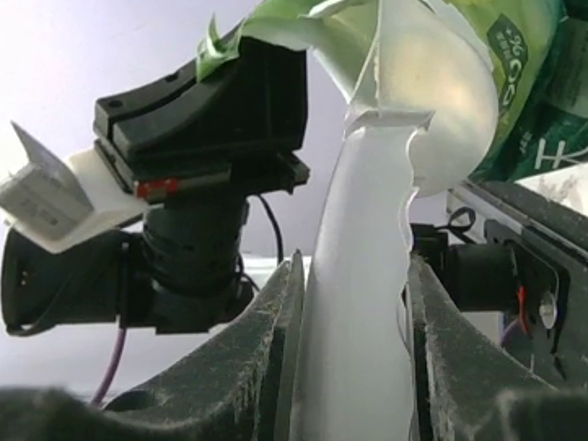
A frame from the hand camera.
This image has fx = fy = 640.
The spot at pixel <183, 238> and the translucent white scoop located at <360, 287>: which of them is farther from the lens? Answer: the spot at pixel <183, 238>
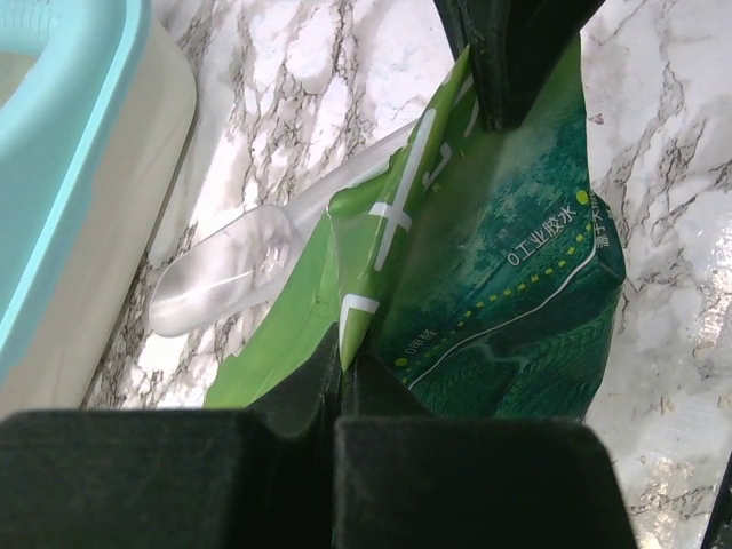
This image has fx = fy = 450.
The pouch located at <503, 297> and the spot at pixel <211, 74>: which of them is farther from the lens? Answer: the spot at pixel <211, 74>
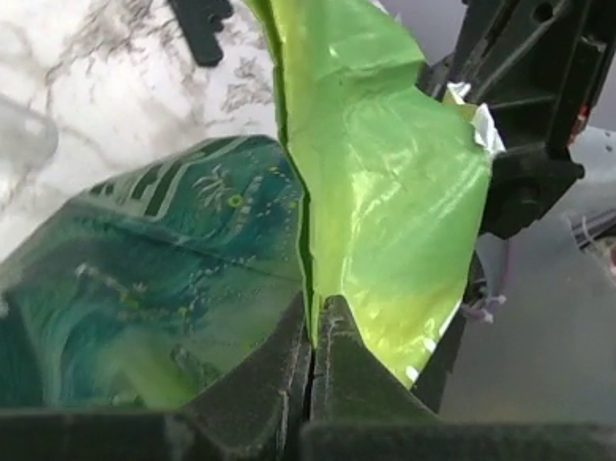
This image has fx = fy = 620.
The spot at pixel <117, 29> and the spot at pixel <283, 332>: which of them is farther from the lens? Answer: the spot at pixel <117, 29>
